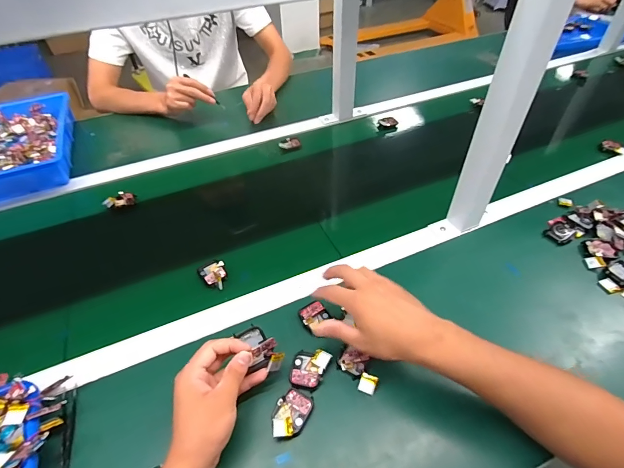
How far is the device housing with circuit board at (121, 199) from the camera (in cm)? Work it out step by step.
Edges: (102, 203), (136, 196)
Real size ≈ 6.7 cm
Size in the image = sqrt((136 - 102)^2 + (203 - 196)^2) = 35 px
Focal length ≈ 350 px
Depth = focal length * real size / size in the image = 350 * 6.7 / 35 = 67.0 cm
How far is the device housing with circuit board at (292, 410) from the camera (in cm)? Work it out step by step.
Edges: (300, 391), (274, 438)
Real size ≈ 6.1 cm
Size in the image = sqrt((300 - 274)^2 + (438 - 391)^2) = 54 px
Depth = focal length * real size / size in the image = 350 * 6.1 / 54 = 39.5 cm
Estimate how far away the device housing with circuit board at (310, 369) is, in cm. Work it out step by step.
Edges: (318, 349), (299, 388)
Real size ≈ 5.4 cm
Size in the image = sqrt((318 - 299)^2 + (388 - 349)^2) = 43 px
Depth = focal length * real size / size in the image = 350 * 5.4 / 43 = 44.0 cm
